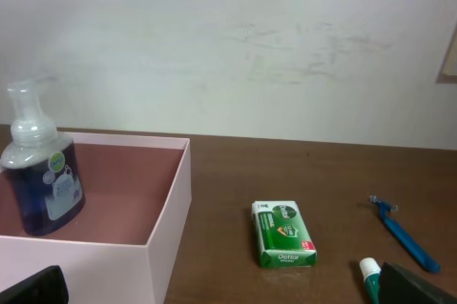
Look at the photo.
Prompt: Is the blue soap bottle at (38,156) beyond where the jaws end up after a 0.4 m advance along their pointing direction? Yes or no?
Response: no

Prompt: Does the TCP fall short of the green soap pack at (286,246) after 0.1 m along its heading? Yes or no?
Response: yes

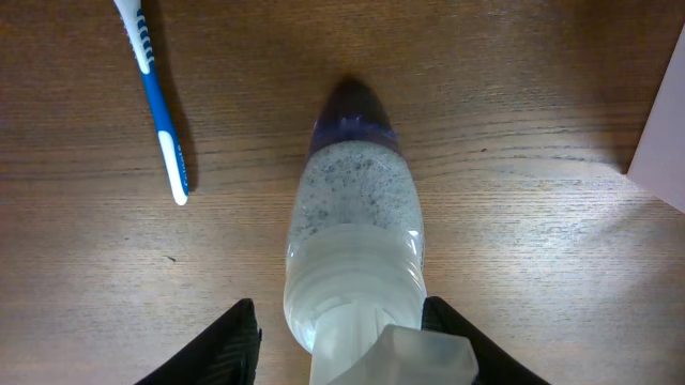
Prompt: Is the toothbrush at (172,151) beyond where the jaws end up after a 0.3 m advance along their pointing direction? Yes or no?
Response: no

